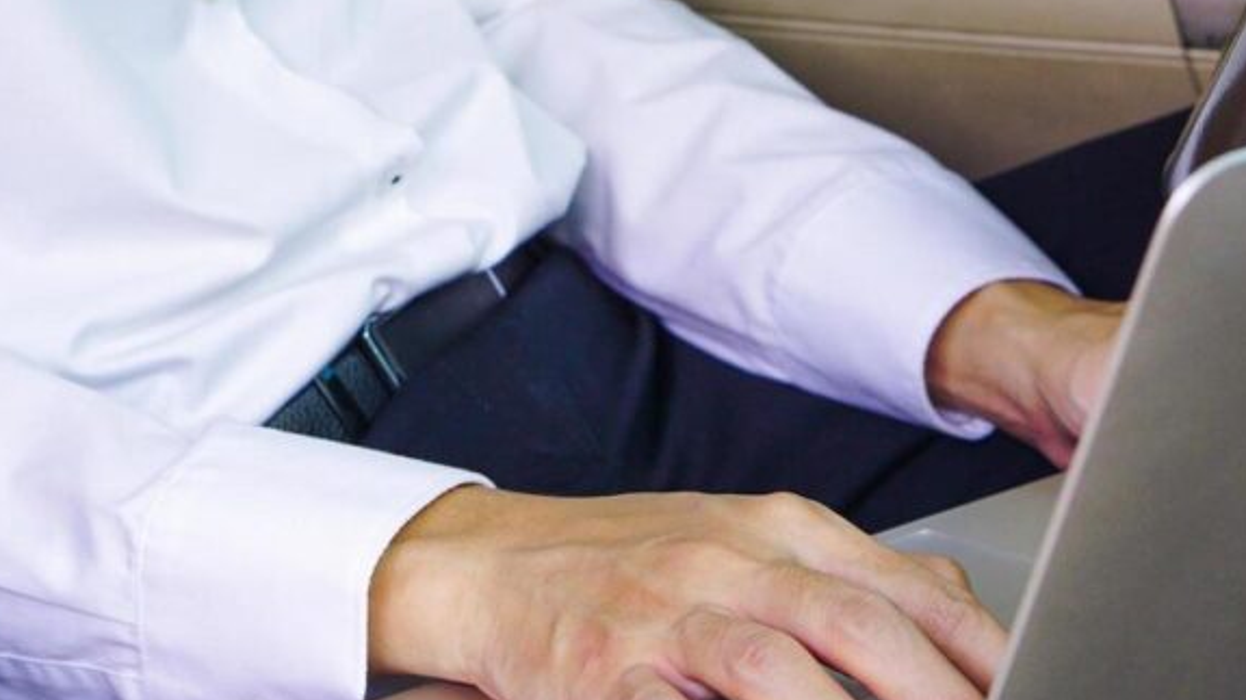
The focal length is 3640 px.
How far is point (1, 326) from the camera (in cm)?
123.8
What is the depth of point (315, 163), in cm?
132.1
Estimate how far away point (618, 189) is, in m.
1.463
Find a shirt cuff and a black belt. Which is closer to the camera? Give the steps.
Shirt cuff: at (267, 586), depth ~ 112.4 cm
Black belt: at (397, 352), depth ~ 133.2 cm
Depths: 112.4 < 133.2
Answer: shirt cuff
